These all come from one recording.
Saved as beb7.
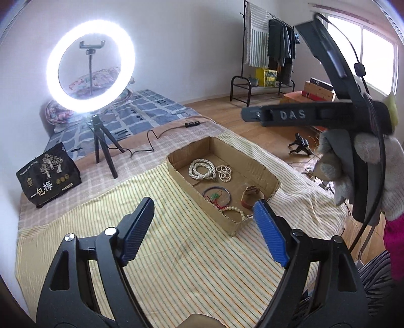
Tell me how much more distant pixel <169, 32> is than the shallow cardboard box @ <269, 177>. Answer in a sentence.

Behind the shallow cardboard box @ <269, 177>, at a greater camera distance, sits pixel <169, 32>, by 0.885 m.

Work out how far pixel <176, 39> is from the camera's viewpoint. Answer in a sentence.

The camera is separated from pixel <176, 39> by 1.331 m.

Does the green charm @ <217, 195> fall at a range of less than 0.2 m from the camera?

No

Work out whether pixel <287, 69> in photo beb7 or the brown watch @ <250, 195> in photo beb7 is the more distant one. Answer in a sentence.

From the camera's viewpoint, the farther of pixel <287, 69> in photo beb7 and the brown watch @ <250, 195> in photo beb7 is pixel <287, 69> in photo beb7.

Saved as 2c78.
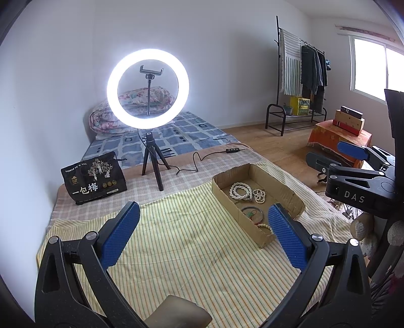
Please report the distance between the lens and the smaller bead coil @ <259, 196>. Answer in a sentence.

The smaller bead coil @ <259, 196> has a depth from the camera of 0.462 m.

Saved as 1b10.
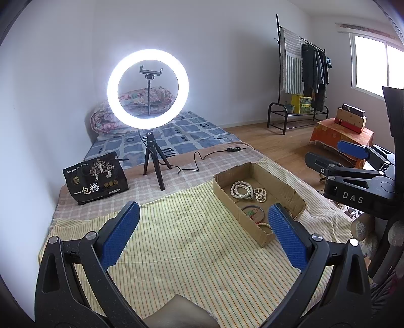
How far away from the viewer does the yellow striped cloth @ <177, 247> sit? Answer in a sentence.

The photo places the yellow striped cloth @ <177, 247> at a depth of 0.325 m.

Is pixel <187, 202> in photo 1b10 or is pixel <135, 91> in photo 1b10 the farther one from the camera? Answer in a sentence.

From the camera's viewpoint, the farther of pixel <187, 202> in photo 1b10 and pixel <135, 91> in photo 1b10 is pixel <135, 91> in photo 1b10.

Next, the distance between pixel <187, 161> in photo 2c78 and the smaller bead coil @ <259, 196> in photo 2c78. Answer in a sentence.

From pixel <187, 161> in photo 2c78 to the smaller bead coil @ <259, 196> in photo 2c78 it is 0.349 m.

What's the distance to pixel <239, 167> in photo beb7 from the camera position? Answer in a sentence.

The camera sees pixel <239, 167> in photo beb7 at a depth of 0.430 m.

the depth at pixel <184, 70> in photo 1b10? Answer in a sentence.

From the lens, pixel <184, 70> in photo 1b10 is about 0.418 m away.

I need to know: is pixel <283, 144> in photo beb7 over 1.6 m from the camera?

No

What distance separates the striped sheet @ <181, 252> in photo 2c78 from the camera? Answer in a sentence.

The photo places the striped sheet @ <181, 252> in photo 2c78 at a depth of 0.314 m.

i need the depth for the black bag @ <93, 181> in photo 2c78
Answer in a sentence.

The distance from the camera to the black bag @ <93, 181> in photo 2c78 is 0.444 m.

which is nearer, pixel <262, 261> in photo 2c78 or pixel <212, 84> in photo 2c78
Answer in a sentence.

Weighing pixel <262, 261> in photo 2c78 against pixel <212, 84> in photo 2c78 for camera distance, the nearer is pixel <262, 261> in photo 2c78.

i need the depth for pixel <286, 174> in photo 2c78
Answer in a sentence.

The camera depth at pixel <286, 174> in photo 2c78 is 0.551 m.

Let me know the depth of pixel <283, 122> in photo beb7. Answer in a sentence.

Pixel <283, 122> in photo beb7 appears at a camera distance of 0.111 m.

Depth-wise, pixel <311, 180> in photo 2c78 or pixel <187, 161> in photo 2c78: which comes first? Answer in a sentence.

Of pixel <187, 161> in photo 2c78 and pixel <311, 180> in photo 2c78, the one nearer the lens is pixel <187, 161> in photo 2c78.

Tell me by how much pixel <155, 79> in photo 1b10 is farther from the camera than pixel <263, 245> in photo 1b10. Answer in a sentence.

Along the optical axis, pixel <155, 79> in photo 1b10 is offset behind pixel <263, 245> in photo 1b10 by 1.126 m.

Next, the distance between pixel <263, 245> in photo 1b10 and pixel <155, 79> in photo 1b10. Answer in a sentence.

The straight-line distance between pixel <263, 245> in photo 1b10 and pixel <155, 79> in photo 1b10 is 1.663 m.

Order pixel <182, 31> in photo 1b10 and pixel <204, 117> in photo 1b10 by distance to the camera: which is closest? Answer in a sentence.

Out of pixel <182, 31> in photo 1b10 and pixel <204, 117> in photo 1b10, closest to the camera is pixel <182, 31> in photo 1b10.

